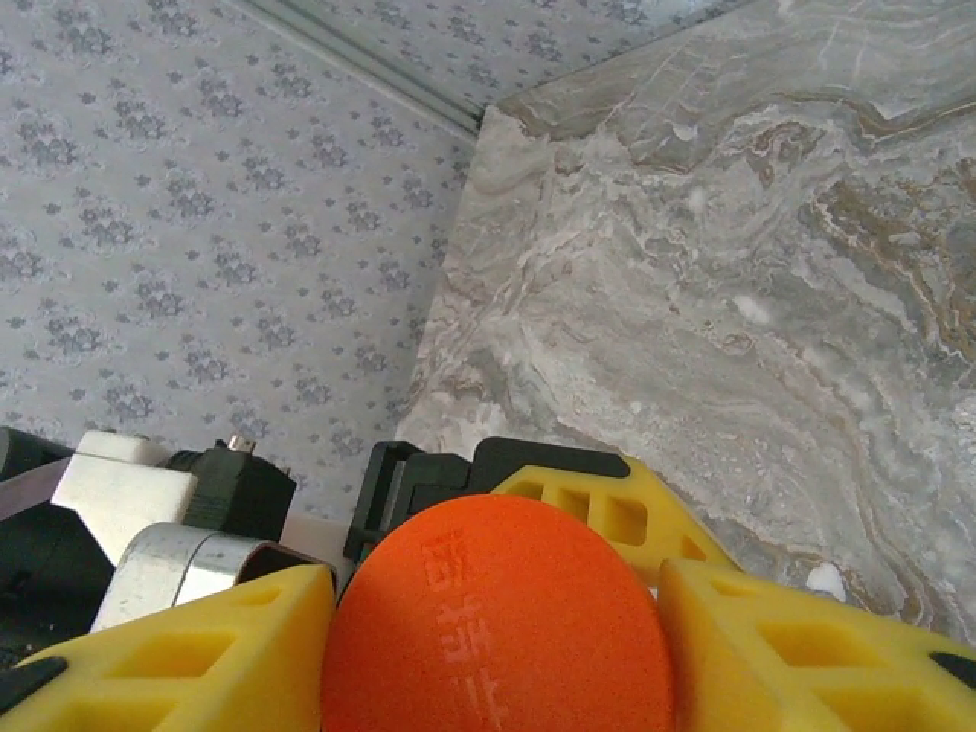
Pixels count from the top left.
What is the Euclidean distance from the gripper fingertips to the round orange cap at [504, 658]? Distance is 1.8 centimeters.
